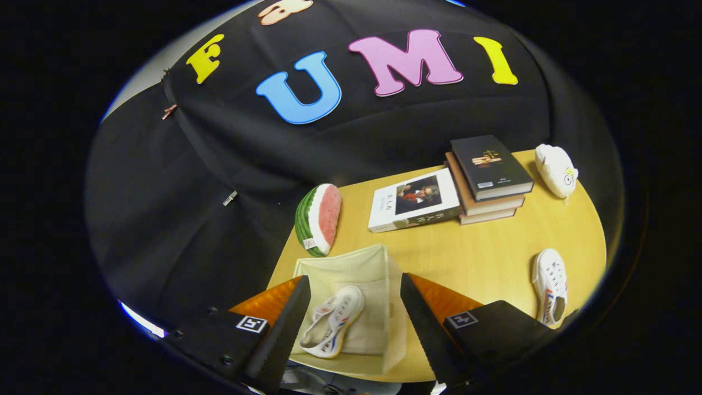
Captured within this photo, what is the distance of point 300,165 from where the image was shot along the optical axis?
2.648ft

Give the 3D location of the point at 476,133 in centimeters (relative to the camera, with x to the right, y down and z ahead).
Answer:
(51.2, -31.2, 59.3)

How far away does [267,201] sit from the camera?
0.940 m

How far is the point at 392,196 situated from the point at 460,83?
0.564 m

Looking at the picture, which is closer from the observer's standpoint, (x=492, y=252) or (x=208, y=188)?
(x=492, y=252)

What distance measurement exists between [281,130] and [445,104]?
669 millimetres

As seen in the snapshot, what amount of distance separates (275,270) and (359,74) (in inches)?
34.59

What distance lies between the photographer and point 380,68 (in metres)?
0.485

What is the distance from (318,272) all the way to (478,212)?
40.6 cm

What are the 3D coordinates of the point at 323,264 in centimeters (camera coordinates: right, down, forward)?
(-5.5, 14.8, 33.7)

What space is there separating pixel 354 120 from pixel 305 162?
0.304m

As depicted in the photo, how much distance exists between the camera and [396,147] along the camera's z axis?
2.345ft

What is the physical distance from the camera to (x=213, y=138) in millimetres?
701

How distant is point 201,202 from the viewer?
2.443 feet

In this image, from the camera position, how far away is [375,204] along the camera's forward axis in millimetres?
582

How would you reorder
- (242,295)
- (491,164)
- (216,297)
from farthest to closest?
1. (242,295)
2. (216,297)
3. (491,164)

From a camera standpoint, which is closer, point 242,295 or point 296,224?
point 296,224

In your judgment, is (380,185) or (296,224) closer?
(296,224)

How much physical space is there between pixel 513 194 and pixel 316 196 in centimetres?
57.6

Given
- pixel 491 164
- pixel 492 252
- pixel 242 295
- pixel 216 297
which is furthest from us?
pixel 242 295

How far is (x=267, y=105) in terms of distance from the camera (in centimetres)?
61.7

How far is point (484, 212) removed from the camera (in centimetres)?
36.8

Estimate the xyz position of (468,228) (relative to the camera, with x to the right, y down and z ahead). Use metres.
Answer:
(0.307, 0.089, 0.410)
